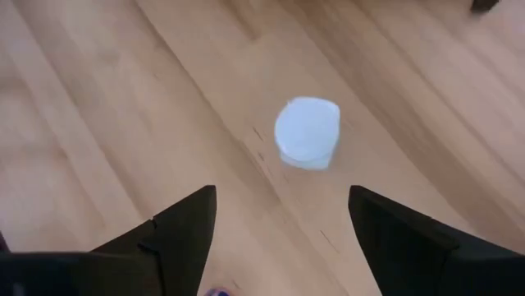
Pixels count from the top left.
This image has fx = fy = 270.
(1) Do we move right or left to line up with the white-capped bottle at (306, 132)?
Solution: Right
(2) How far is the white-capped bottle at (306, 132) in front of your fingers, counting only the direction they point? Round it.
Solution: Approx. 6 centimetres
